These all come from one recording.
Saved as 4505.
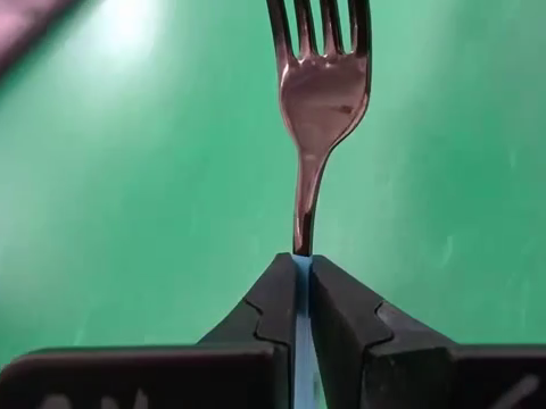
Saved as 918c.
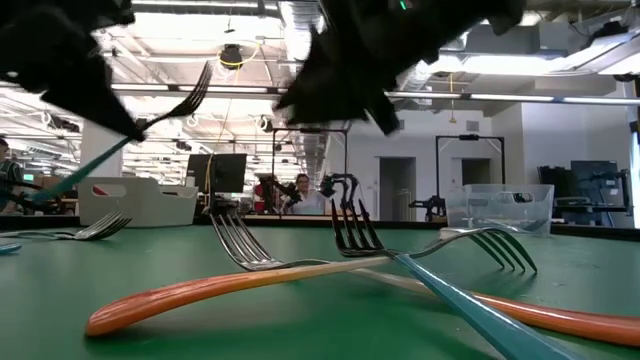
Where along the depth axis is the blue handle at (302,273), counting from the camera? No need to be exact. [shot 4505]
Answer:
Roughly 10 cm from the viewpoint.
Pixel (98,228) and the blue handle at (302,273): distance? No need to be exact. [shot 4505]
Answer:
Around 21 cm, point to point.
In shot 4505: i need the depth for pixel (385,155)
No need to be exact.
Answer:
Maybe 24 cm.
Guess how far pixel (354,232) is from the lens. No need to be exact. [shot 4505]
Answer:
It's about 22 cm away.
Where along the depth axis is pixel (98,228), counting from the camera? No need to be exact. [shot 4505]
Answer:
It's about 26 cm away.
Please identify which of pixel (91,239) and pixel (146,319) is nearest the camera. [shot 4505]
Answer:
Pixel (146,319).
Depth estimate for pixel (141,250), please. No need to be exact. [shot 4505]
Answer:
About 25 cm from the camera.
